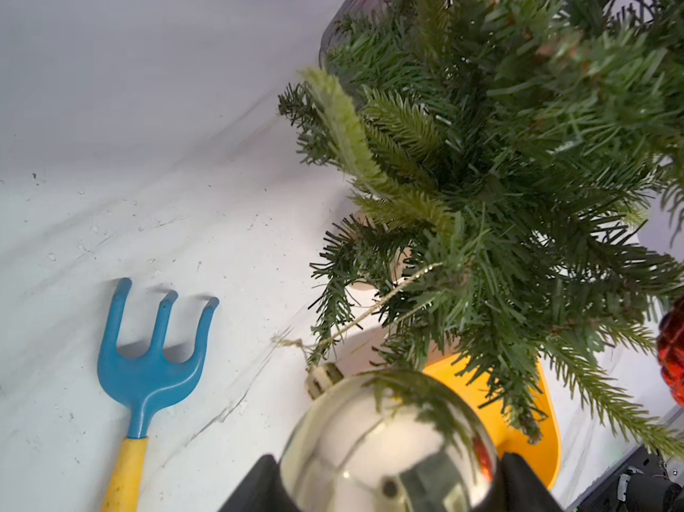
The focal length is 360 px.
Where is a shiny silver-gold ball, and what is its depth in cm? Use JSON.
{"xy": [392, 508], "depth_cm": 6.9}
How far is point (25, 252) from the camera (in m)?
0.269
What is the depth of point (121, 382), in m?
0.271
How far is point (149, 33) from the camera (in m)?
0.332
